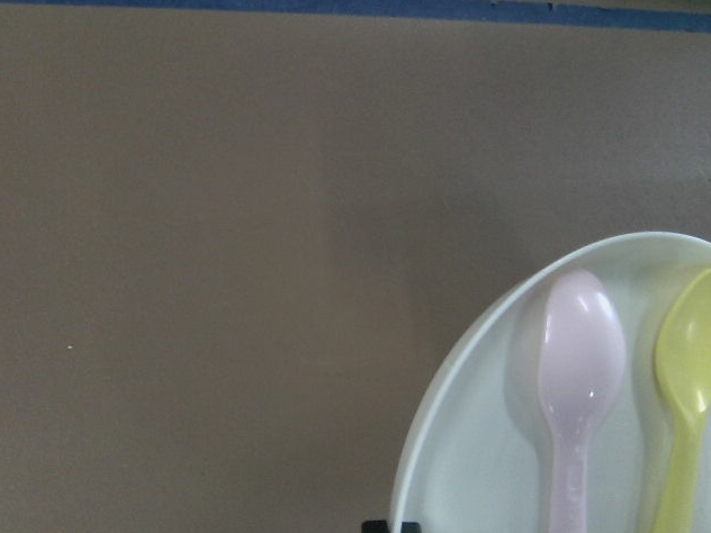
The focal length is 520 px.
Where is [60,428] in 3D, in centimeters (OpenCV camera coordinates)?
(-11.1, 6.1, 19.5)

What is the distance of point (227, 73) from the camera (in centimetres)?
20.4

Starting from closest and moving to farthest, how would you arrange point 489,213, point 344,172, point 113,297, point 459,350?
point 459,350, point 113,297, point 344,172, point 489,213

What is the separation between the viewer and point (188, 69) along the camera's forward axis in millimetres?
200

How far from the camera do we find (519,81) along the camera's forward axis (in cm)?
24.6

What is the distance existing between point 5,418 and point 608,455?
21.7cm

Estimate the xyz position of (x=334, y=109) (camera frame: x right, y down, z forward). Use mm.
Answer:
(-9, -66, 219)

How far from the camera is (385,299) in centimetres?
23.1

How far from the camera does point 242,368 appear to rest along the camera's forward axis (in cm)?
21.5

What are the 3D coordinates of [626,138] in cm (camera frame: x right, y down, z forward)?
(13.9, -6.5, 26.8)

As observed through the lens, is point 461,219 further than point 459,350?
Yes

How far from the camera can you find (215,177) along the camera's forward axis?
0.675 feet

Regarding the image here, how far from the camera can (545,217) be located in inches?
10.03

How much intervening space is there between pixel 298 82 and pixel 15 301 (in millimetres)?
135

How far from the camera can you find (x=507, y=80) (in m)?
0.24

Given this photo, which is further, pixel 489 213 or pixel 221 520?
pixel 489 213

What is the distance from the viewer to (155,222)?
200mm

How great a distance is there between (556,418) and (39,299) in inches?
7.29

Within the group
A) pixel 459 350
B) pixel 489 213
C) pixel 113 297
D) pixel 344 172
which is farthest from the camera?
pixel 489 213

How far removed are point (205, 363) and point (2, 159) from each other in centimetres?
10.3

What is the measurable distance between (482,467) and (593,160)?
17.2cm

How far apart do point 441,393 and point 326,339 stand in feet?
0.26

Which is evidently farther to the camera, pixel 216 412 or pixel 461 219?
pixel 461 219
